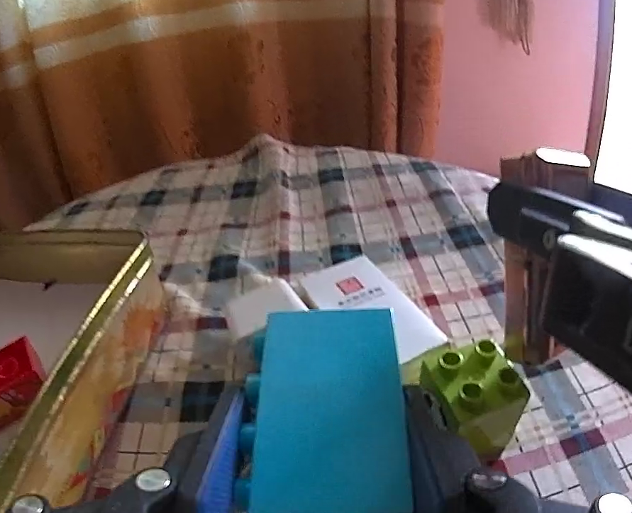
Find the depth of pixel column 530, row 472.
By my estimate, pixel column 530, row 472 is 14.0 centimetres from the camera.
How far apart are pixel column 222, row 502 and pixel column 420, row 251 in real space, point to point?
In the real scene, pixel column 222, row 502 and pixel column 420, row 251 are separated by 21.6 centimetres, point to point.
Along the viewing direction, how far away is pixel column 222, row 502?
The estimated depth of pixel column 222, row 502 from the camera is 8.0 centimetres.
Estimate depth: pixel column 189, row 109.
Measured from the camera, pixel column 189, row 109 is 61.6 centimetres away.
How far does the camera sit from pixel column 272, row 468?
The estimated depth of pixel column 272, row 468 from the camera is 9.1 centimetres.
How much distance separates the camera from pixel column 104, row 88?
The distance between the lens and pixel column 104, row 88 is 56.7 centimetres.
